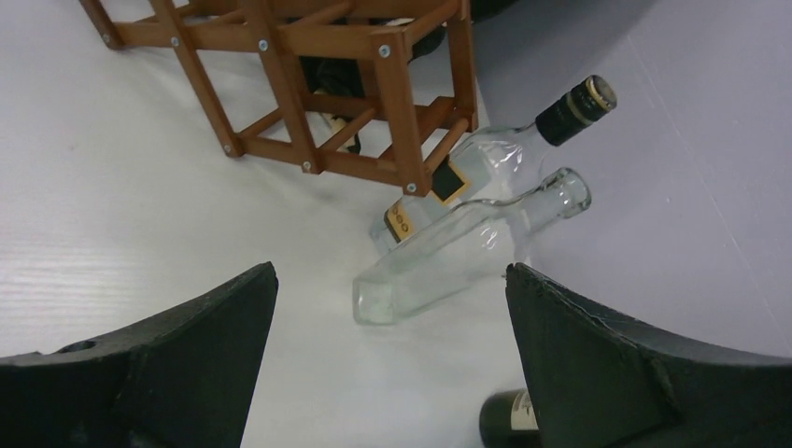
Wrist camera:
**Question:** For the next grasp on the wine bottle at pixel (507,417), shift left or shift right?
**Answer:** Hmm, right.

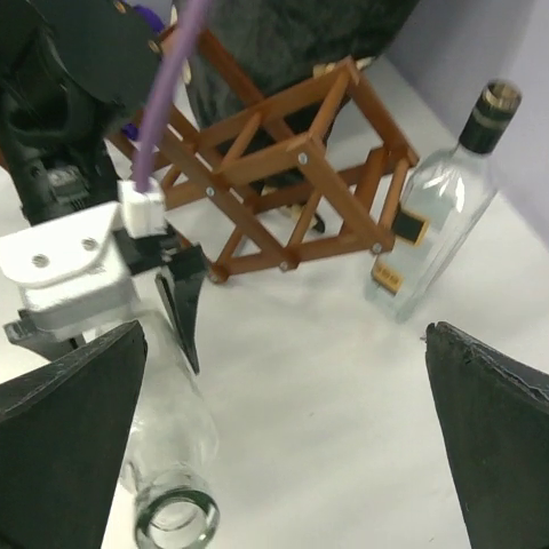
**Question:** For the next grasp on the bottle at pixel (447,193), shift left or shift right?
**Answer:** Hmm, right.

